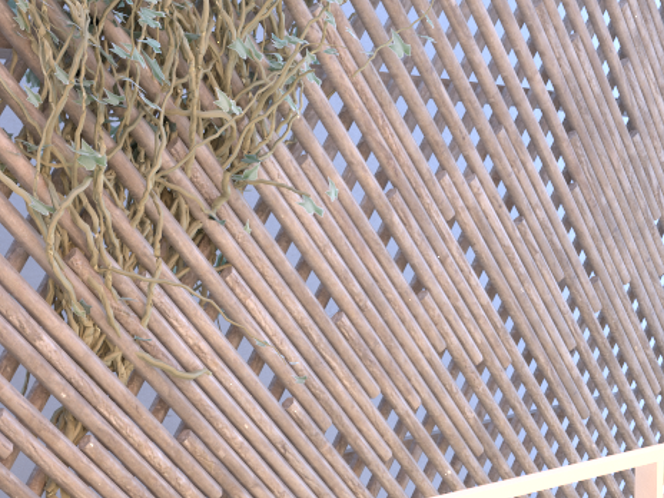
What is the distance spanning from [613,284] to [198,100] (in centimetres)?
161

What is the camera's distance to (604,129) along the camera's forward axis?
3.63 m

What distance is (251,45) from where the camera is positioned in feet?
8.43

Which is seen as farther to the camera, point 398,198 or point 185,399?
point 398,198

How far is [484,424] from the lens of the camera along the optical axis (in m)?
3.33

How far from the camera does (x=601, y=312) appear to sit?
11.9 ft

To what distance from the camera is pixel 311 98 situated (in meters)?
2.77

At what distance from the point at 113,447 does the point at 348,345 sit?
70 centimetres

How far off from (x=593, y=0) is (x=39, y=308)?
76.3 inches

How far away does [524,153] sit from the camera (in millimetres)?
3332

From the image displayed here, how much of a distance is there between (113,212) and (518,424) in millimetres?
1466

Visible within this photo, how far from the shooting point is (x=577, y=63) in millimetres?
3528

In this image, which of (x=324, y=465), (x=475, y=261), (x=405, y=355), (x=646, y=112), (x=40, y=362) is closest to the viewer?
(x=40, y=362)

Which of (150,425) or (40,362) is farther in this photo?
(150,425)

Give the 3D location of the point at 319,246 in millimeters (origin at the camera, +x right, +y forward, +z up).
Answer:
(-25, 2738, 3)

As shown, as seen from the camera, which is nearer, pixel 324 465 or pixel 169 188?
pixel 169 188

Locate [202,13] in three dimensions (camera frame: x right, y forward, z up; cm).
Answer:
(-23, 245, 37)

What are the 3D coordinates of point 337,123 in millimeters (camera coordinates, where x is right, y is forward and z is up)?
(8, 2802, 229)

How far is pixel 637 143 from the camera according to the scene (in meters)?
3.77

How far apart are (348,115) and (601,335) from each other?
3.58ft

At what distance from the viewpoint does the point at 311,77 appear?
2.69m

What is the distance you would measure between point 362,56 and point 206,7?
20.5 inches

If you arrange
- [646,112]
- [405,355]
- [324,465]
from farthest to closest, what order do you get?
[646,112] > [405,355] > [324,465]
